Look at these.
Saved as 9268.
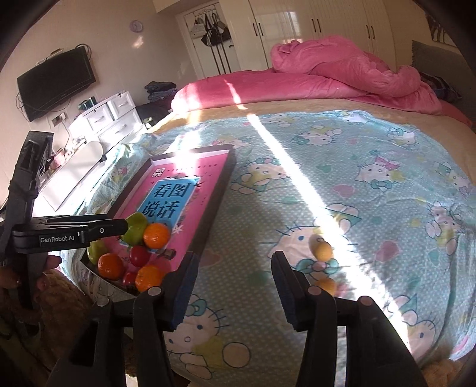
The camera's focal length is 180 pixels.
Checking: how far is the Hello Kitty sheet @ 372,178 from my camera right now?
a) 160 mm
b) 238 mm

b

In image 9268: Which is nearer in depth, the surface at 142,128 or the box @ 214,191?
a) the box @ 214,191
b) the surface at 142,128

a

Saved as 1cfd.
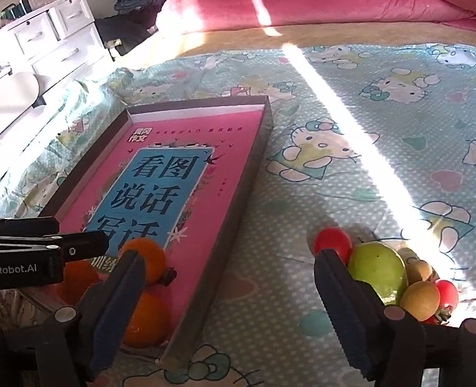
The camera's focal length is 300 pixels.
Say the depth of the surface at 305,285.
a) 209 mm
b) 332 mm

a

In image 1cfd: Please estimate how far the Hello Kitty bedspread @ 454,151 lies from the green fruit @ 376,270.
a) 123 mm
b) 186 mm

b

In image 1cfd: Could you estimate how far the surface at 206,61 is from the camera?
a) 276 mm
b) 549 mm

b

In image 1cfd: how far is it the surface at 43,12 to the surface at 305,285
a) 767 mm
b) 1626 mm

b

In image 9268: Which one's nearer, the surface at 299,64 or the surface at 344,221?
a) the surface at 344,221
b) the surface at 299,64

a

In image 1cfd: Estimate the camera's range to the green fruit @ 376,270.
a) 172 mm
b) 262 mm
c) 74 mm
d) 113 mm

a

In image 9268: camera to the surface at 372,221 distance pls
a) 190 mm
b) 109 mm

a

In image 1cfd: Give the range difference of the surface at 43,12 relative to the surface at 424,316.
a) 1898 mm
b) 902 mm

b

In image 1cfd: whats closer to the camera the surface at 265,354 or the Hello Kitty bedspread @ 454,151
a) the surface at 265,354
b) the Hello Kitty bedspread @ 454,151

a

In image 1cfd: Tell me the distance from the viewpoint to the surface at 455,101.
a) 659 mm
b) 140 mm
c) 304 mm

c

